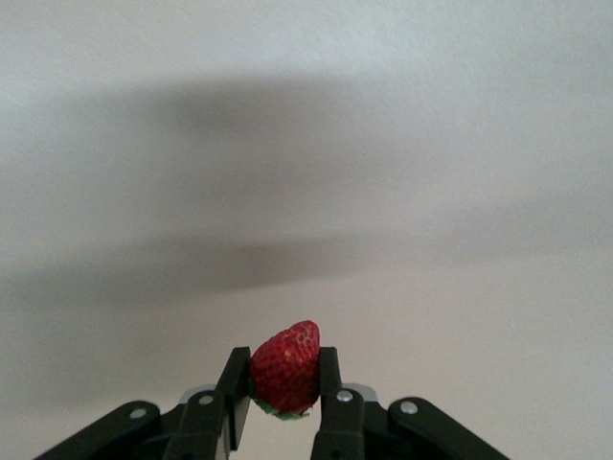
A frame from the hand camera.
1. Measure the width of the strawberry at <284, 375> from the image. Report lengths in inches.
~1.1 in
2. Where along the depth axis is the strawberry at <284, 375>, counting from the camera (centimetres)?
~13.9 cm
